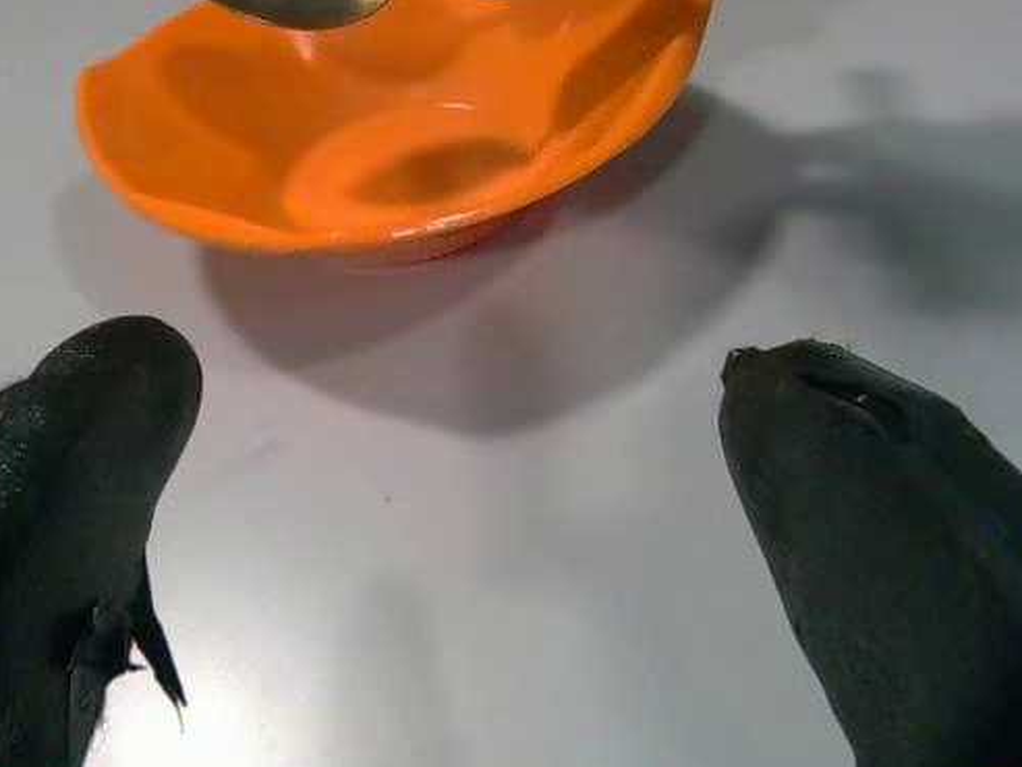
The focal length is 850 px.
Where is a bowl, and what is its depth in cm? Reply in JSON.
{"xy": [384, 137], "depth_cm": 31.9}
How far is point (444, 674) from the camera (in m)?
0.181
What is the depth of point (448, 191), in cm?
29.1
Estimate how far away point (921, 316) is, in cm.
21.9
